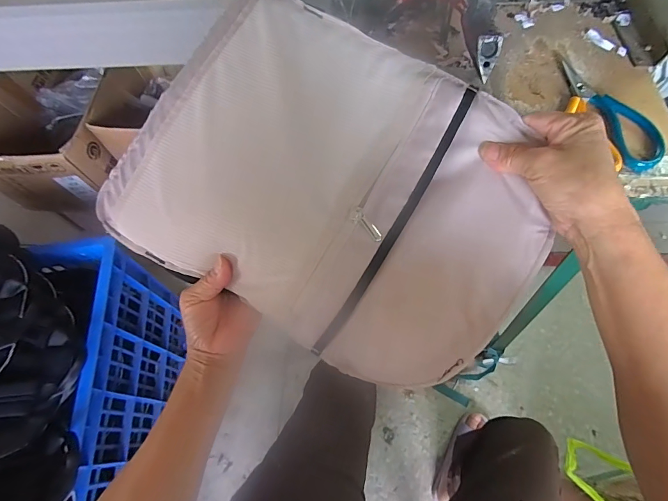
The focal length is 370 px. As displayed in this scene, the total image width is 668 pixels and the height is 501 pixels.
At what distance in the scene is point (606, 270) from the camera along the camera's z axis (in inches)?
9.51

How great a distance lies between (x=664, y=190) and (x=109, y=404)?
937mm

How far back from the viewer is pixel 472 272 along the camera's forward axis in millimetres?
303

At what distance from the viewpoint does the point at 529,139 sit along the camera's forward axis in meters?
0.29

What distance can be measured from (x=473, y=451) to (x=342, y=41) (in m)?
0.58

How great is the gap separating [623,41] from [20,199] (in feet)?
4.40

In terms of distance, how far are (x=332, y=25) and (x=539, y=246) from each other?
272 millimetres

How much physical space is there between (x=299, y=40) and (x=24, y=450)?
729mm

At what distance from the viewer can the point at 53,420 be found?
2.099 ft

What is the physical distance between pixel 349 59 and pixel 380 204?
14.1cm

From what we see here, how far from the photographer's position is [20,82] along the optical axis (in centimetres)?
106.5

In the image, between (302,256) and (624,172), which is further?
(624,172)

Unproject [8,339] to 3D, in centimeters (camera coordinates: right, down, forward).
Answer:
(-51.1, 13.9, 60.5)

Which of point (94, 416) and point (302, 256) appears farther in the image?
point (94, 416)

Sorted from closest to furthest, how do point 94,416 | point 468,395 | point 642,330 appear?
point 642,330, point 94,416, point 468,395

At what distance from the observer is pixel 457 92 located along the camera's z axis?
303 millimetres

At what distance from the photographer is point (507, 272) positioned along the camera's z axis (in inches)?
11.76

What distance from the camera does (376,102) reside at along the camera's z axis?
32.6 centimetres

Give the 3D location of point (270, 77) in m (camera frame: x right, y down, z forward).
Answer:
(-0.058, -0.159, 0.335)

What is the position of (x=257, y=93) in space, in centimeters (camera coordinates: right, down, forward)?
(-6.9, -14.4, 33.5)

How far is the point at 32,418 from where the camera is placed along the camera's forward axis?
621 mm

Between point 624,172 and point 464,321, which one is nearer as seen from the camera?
point 464,321

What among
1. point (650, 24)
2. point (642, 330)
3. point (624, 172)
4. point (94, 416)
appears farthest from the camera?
point (94, 416)
